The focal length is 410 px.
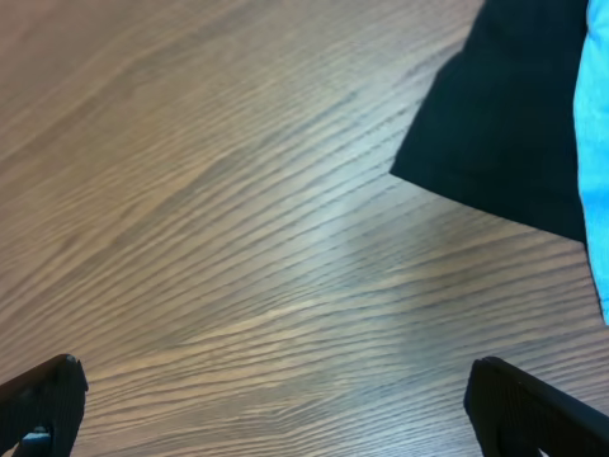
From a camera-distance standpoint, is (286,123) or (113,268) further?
(113,268)

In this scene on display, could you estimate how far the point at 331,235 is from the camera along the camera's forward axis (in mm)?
292

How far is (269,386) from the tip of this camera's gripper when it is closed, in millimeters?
239

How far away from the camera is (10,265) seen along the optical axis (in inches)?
14.58

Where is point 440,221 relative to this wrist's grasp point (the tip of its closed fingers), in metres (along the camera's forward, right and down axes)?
(0.178, 0.095, -0.039)

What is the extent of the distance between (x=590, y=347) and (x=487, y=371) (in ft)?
0.719

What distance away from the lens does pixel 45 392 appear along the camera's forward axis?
0.076 metres

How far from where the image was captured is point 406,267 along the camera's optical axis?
281 mm

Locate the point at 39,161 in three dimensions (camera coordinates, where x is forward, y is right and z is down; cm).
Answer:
(34.8, -23.6, -5.9)

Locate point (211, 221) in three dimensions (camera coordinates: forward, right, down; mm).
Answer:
(314, -72, -5)

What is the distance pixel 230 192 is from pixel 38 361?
0.260m

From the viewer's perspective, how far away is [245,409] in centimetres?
32.4

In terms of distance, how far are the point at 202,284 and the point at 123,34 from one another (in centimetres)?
20.8

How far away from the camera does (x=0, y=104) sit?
1.157 feet

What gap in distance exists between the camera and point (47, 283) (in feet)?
1.185

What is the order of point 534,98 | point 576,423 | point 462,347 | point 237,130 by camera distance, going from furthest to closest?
point 237,130 > point 462,347 > point 534,98 > point 576,423

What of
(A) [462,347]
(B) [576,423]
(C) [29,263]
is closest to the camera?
(B) [576,423]

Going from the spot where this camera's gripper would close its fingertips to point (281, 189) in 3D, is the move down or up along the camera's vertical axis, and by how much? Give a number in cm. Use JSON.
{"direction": "up", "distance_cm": 6.2}

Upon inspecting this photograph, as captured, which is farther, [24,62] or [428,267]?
[24,62]

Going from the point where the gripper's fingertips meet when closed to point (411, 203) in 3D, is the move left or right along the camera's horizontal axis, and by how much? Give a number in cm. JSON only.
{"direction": "right", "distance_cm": 7.7}

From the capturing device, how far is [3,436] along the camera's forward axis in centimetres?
6.5

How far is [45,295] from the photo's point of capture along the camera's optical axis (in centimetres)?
36.3

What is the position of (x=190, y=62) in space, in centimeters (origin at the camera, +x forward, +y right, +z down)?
(30.3, -8.6, -12.5)

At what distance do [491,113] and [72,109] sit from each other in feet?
1.049

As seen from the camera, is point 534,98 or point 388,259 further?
point 388,259

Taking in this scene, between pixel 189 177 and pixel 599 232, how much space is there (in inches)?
10.61

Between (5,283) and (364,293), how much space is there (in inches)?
13.37
